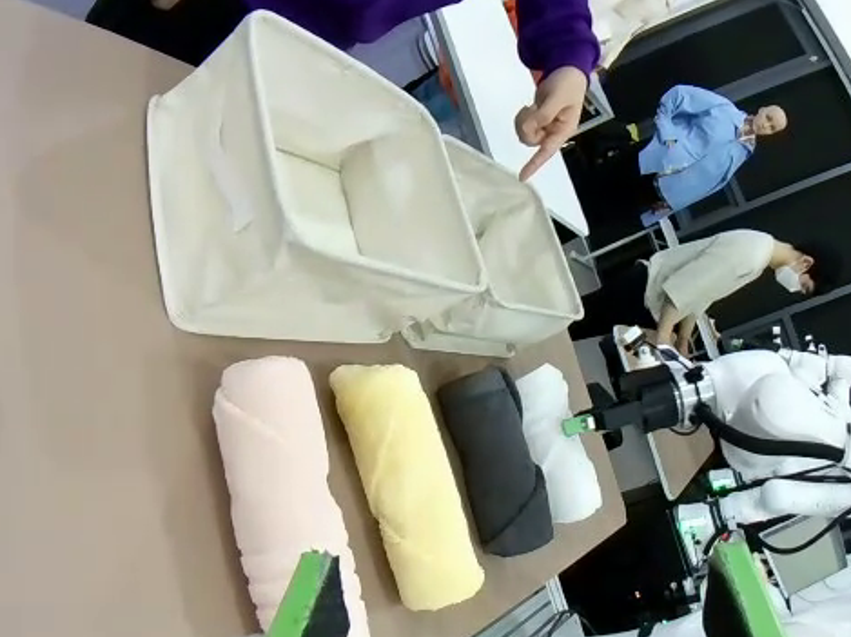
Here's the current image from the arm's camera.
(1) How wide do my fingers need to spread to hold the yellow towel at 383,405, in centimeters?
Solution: 7.8 cm.
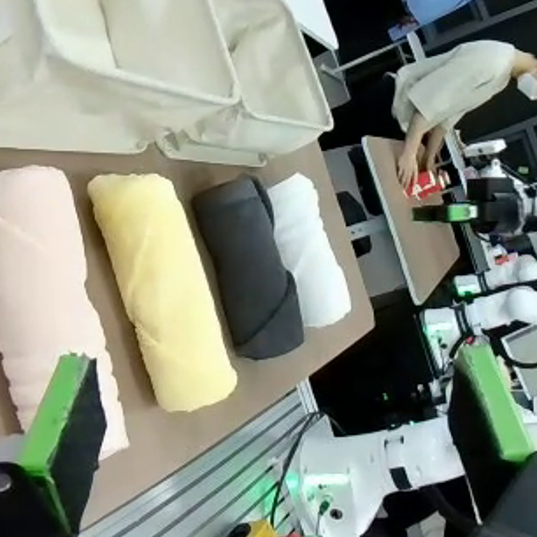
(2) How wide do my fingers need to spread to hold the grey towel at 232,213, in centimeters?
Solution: 7.1 cm.
